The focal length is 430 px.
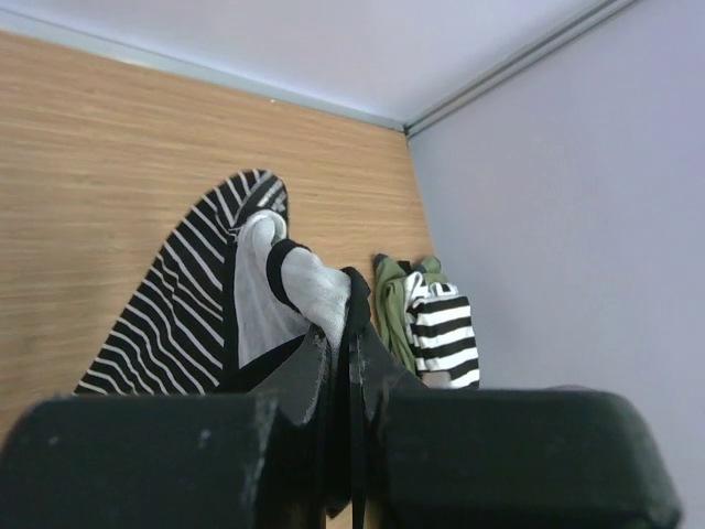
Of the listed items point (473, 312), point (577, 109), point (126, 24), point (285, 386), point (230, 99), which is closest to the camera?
point (285, 386)

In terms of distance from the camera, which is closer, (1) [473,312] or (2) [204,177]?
(2) [204,177]

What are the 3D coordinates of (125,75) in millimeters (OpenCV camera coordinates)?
(-282, -236, 529)

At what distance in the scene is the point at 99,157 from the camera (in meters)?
0.48

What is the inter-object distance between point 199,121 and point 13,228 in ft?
0.86

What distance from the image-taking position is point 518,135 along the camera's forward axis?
80.5 centimetres

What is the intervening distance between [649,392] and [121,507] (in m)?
0.83

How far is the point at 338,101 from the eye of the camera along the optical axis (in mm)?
806

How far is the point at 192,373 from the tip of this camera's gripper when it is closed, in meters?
0.09

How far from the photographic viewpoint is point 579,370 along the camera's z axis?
753 mm

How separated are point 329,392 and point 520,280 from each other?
79.7 centimetres

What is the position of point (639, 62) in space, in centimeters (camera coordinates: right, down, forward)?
(44.4, -31.7, 66.3)

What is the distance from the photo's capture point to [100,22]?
0.51m

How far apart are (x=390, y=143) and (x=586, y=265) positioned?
429 mm

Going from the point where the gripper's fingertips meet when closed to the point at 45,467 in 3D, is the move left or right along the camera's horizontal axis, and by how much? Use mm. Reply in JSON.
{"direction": "left", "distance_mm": 18}

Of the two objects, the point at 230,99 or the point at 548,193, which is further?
the point at 548,193

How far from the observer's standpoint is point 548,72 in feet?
2.49

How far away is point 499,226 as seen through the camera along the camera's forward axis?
2.758 ft

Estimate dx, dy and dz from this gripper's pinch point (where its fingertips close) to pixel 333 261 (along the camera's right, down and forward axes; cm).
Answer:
(-2.9, -2.6, 53.8)

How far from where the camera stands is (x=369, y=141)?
83.0 cm

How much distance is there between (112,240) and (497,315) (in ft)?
2.23

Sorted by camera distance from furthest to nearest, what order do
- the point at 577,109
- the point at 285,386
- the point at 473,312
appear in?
1. the point at 473,312
2. the point at 577,109
3. the point at 285,386

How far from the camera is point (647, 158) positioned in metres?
0.66

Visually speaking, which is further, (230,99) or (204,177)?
(230,99)

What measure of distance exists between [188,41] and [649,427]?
2.934 feet

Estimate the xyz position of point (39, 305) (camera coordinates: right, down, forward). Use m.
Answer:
(-0.302, 0.037, 0.411)

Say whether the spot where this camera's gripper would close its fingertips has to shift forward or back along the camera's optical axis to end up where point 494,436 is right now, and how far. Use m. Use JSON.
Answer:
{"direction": "back", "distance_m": 0.117}
